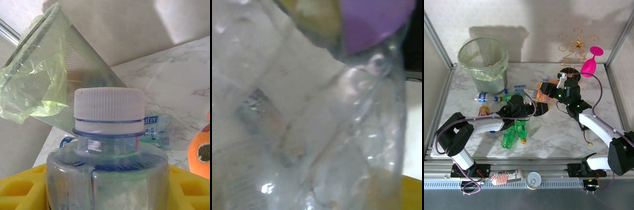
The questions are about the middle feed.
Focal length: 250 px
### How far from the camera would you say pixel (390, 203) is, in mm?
77 mm

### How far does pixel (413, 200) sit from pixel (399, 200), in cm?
0.4 cm

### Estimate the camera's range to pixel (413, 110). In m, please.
0.582 m

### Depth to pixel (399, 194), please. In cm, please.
7.5 cm

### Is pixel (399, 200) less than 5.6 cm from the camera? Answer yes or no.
no

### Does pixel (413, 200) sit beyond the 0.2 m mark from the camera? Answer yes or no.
no

